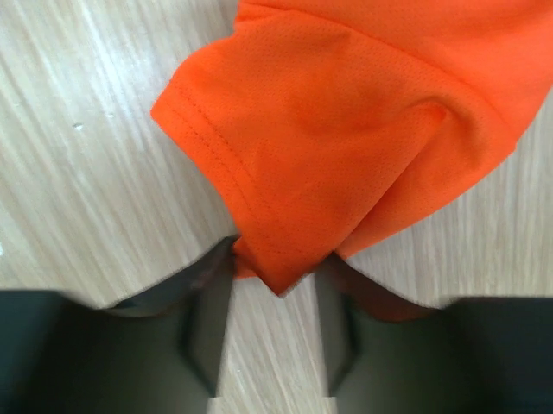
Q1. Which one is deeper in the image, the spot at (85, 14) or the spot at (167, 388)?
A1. spot at (85, 14)

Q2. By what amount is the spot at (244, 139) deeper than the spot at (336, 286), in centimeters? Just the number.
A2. 2.4

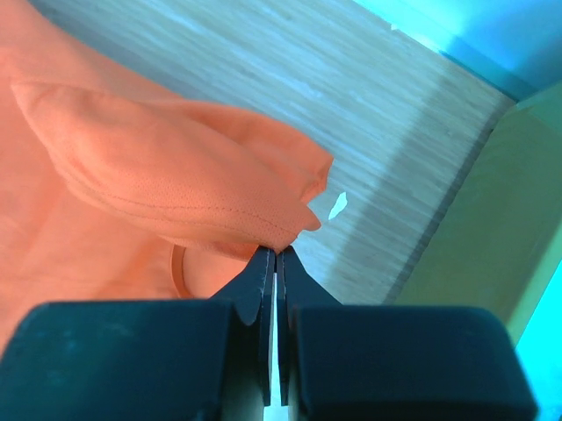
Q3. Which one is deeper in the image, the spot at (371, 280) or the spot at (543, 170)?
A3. spot at (371, 280)

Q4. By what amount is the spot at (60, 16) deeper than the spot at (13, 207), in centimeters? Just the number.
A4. 5.0

